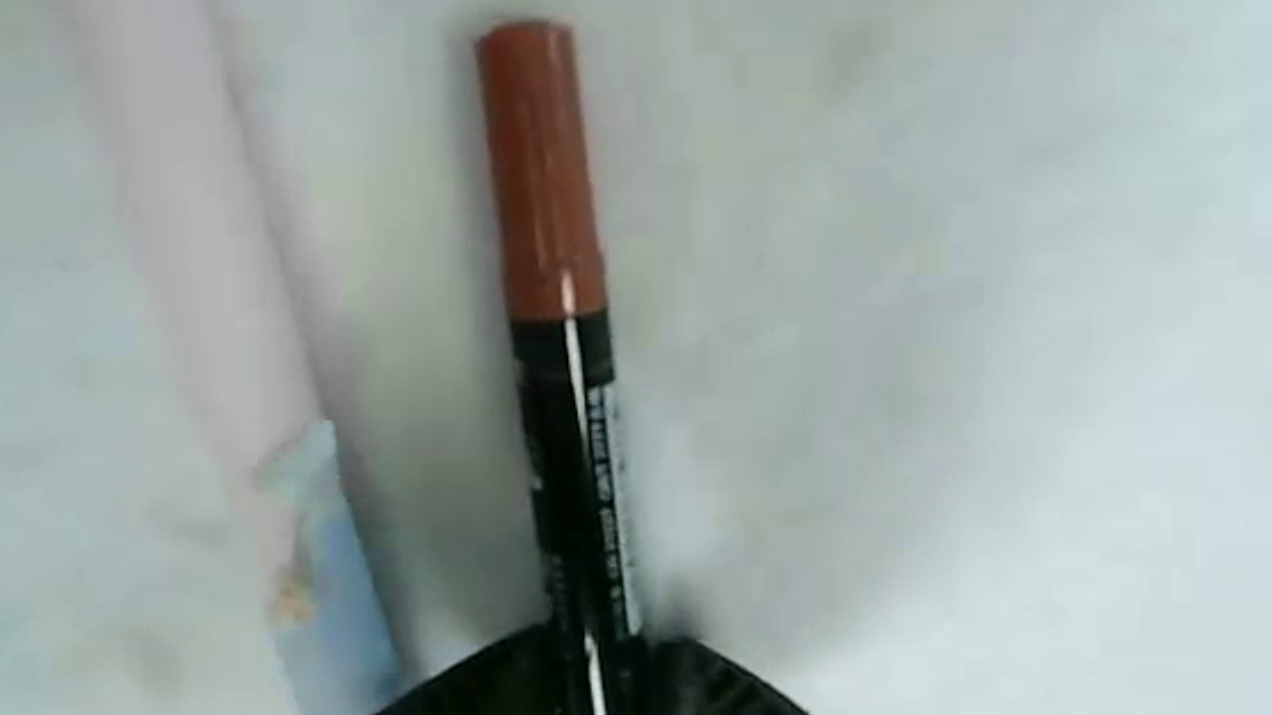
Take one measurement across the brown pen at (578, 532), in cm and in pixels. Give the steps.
Real size ≈ 1.0 cm
Edge pixels: (538, 537), (629, 528)
Apparent size = √((629 − 538)² + (537 − 528)²) = 91 px
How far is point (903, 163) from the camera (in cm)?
9.6
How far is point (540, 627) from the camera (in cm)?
12.6
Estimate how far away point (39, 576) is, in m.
0.123
